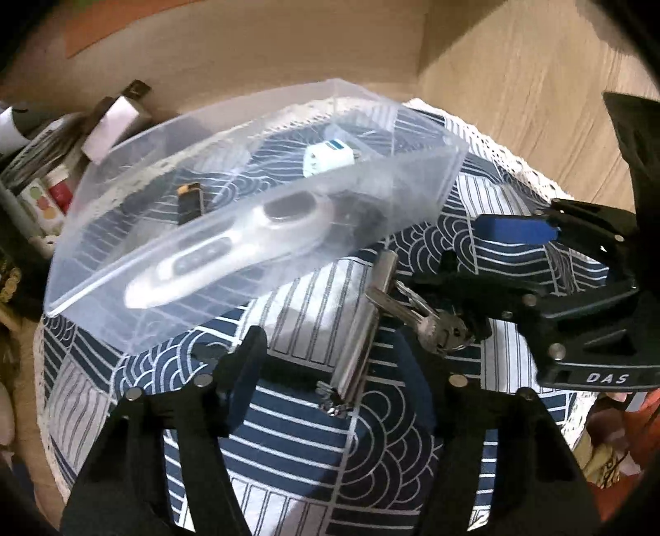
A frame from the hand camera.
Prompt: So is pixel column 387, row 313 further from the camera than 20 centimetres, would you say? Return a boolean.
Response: False

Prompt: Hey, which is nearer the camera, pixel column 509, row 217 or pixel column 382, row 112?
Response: Pixel column 509, row 217

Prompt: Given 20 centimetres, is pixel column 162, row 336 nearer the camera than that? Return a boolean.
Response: True

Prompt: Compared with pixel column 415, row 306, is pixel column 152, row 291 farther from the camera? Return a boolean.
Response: False

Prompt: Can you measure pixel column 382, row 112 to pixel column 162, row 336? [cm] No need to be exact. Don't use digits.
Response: Twenty-three centimetres

